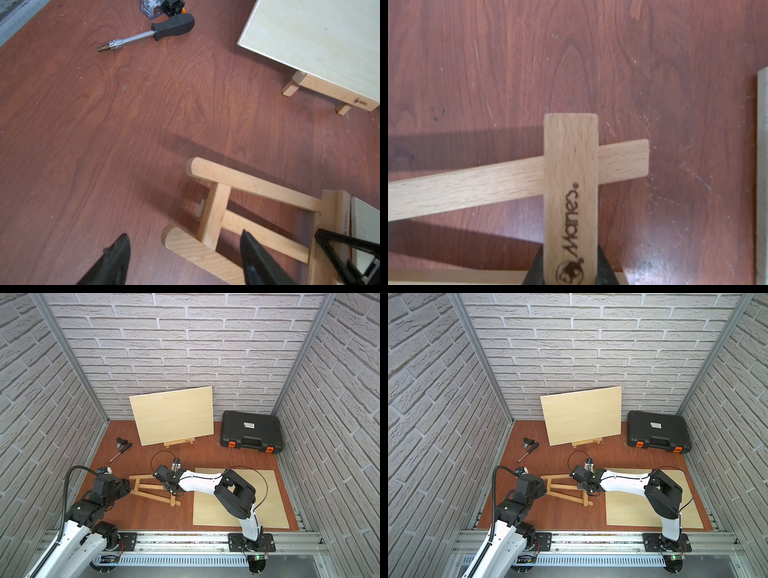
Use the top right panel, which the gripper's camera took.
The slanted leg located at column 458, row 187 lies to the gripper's left.
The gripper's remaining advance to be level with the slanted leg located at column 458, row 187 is 0.6 inches.
